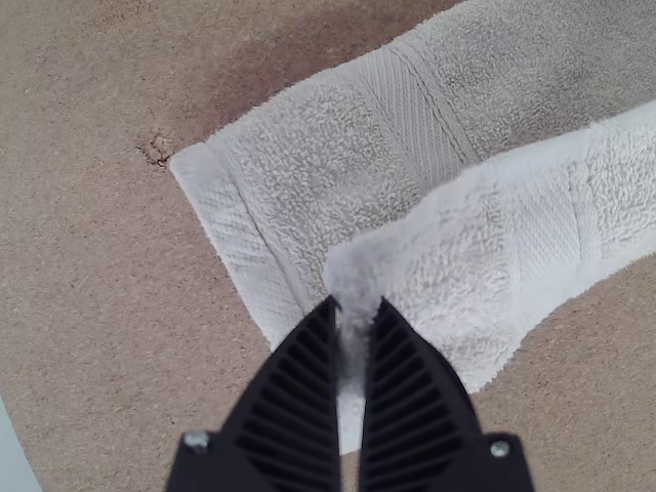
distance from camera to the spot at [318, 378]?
108 millimeters
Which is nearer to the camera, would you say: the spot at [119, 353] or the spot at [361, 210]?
The spot at [361, 210]
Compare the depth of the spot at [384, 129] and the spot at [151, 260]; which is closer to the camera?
The spot at [384, 129]
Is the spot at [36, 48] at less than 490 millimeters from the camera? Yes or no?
Yes
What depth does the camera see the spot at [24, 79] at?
204 millimeters
